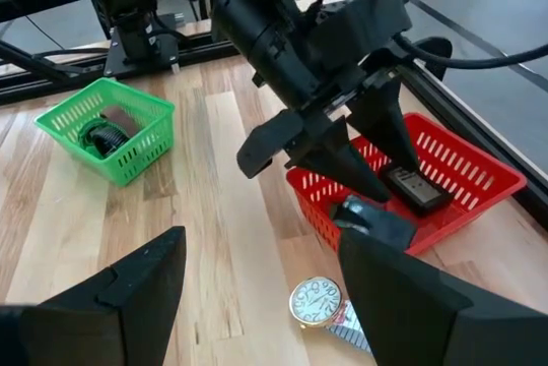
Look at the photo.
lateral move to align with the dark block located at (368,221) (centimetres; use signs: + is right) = 10.5
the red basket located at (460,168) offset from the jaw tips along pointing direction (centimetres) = 18.5
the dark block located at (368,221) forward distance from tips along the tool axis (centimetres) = 15.4
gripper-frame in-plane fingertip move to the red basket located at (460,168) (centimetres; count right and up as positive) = 19.5, -3.5
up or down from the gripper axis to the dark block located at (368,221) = down
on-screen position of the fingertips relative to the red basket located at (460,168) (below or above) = below
